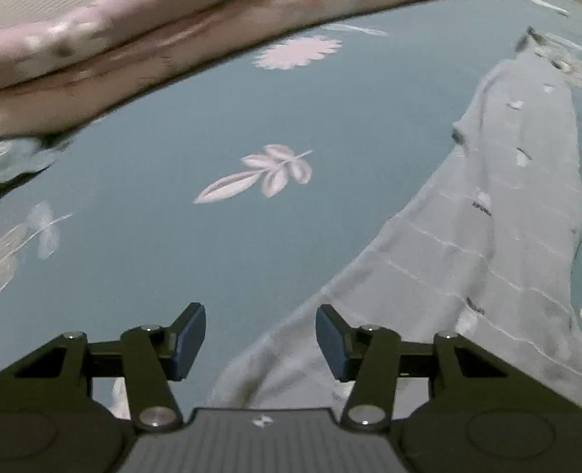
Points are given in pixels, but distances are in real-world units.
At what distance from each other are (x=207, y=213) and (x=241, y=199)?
0.036 m

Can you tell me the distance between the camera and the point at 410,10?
626 millimetres

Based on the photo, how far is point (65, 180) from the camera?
438 millimetres

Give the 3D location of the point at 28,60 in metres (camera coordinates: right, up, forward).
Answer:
(-0.430, 0.294, 0.418)

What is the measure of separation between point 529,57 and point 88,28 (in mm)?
718

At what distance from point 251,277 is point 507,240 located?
0.704 ft

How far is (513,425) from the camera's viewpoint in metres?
0.052

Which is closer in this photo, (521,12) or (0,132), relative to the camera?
(0,132)

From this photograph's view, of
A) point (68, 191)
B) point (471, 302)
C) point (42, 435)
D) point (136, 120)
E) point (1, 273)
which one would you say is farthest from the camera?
point (136, 120)

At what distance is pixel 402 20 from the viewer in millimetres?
587

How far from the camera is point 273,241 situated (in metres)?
0.301

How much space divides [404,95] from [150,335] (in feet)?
1.366

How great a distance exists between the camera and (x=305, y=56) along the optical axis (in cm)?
52.7

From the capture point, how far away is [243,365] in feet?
0.770

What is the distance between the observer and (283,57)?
53.8 cm

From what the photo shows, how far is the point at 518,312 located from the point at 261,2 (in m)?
0.629

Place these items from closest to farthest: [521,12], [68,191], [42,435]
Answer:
1. [42,435]
2. [68,191]
3. [521,12]

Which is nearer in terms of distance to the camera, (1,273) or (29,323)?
(29,323)

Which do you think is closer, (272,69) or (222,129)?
(222,129)

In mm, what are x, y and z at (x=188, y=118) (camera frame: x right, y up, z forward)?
(-143, 167, 468)

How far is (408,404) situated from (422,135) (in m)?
0.275

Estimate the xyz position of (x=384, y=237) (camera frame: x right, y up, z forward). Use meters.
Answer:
(0.076, -0.001, 0.283)

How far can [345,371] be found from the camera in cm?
10.2
